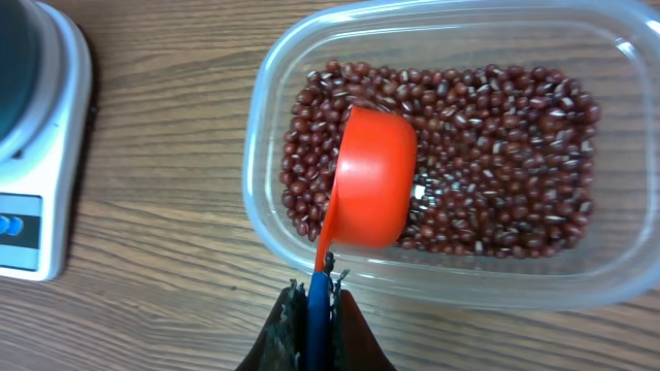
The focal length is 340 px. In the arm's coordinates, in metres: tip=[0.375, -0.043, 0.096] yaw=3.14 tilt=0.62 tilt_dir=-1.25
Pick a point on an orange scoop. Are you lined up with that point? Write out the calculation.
Orange scoop: at (367, 210)
Going straight down, the gripper lands at: (367, 271)
Offset right in the picture ≈ 0.009 m
Offset up in the picture ≈ 0.030 m
Picture right, in the arm's axes = (cos(yaw), sin(yaw)) = (cos(3.14), sin(3.14)) = (-1.000, 0.002)
Picture up, in the arm's axes = (-sin(yaw), cos(yaw)) = (-0.002, -1.000)
Move = offset right · picture right + offset up · picture up = 0.009 · (-1.000, 0.002) + 0.030 · (-0.002, -1.000) = (-0.009, -0.030) m
Goal = tip + move = (0.375, -0.043) + (-0.009, -0.030) = (0.366, -0.073) m
Distance to move = √((-0.009)² + (-0.030)²) = 0.031 m
Lined up (within 0.02 m)? 0.031 ≥ 0.02, so no
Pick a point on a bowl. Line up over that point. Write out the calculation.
Bowl: at (592, 37)
Going straight down, the gripper lands at: (367, 271)
Offset right in the picture ≈ 0.122 m
Offset up in the picture ≈ 0.123 m
Picture right, in the arm's axes = (cos(yaw), sin(yaw)) = (cos(3.14), sin(3.14)) = (-1.000, 0.002)
Picture up, in the arm's axes = (-sin(yaw), cos(yaw)) = (-0.002, -1.000)
Move = offset right · picture right + offset up · picture up = 0.122 · (-1.000, 0.002) + 0.123 · (-0.002, -1.000) = (-0.122, -0.123) m
Goal = tip + move = (0.375, -0.043) + (-0.122, -0.123) = (0.253, -0.166) m
Distance to move = √((-0.122)² + (-0.123)²) = 0.173 m
Already lined up (within 0.02 m)? 0.173 ≥ 0.02, so no
